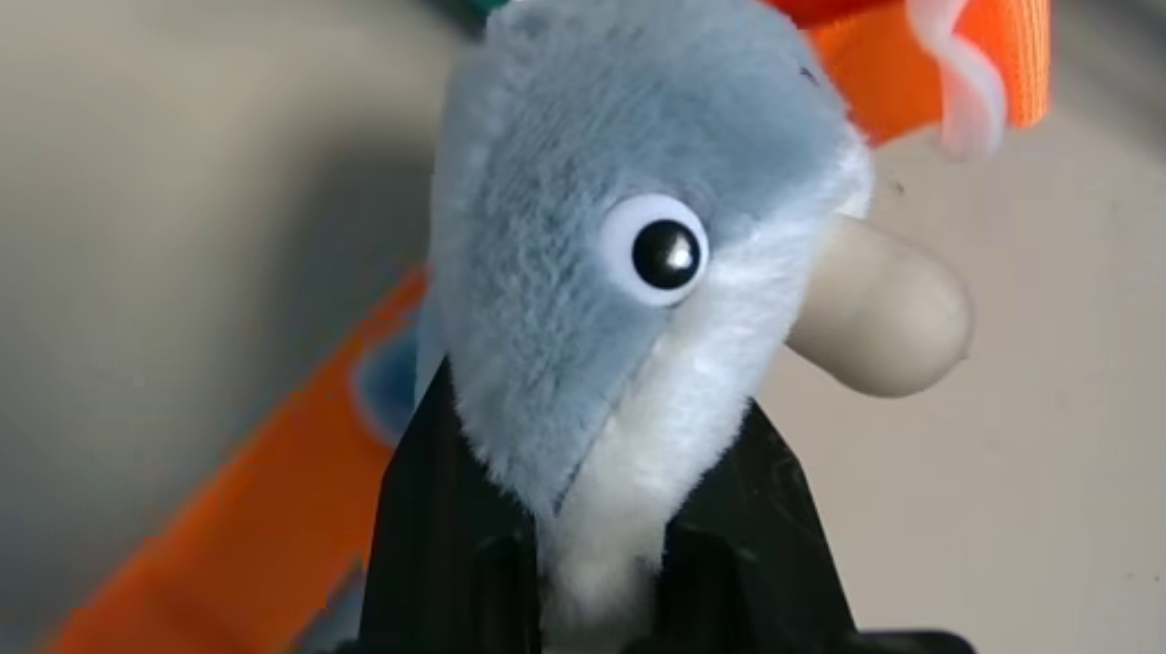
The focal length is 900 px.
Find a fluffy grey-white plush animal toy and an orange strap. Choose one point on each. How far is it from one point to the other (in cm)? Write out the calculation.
Fluffy grey-white plush animal toy: at (655, 170), depth ≈ 7.9 cm
Orange strap: at (168, 650), depth ≈ 12.2 cm
Gap in the image plane ≈ 8.5 cm
Depth gap = 12.2 - 7.9 = 4.3 cm
Distance = √(gap in the image plane² + depth gap²) = √(8.5² + 4.3²) = 9.5 cm
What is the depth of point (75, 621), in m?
0.120
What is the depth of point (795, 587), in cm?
7.3
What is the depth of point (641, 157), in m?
0.079
